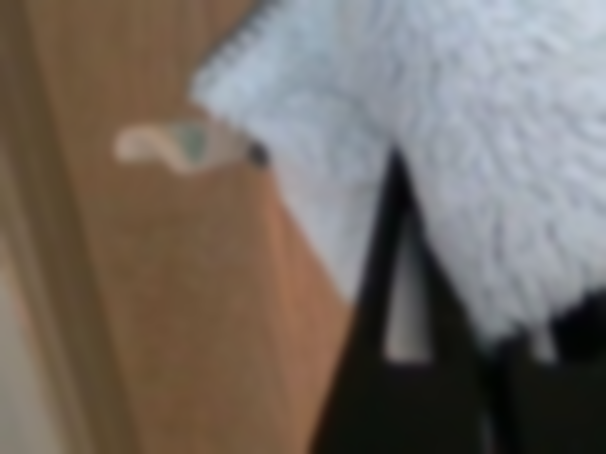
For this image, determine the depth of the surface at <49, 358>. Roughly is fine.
0.54 m from the camera.
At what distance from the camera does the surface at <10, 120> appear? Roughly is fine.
Roughly 0.47 m.
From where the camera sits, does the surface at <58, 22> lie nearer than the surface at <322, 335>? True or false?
true
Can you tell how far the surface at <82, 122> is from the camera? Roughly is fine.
About 0.50 m from the camera.
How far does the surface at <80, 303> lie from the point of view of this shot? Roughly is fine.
Looks like 0.55 m.
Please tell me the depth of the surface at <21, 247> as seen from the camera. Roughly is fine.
0.50 m.
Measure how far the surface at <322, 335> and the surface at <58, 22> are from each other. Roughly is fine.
About 0.29 m, straight-line.
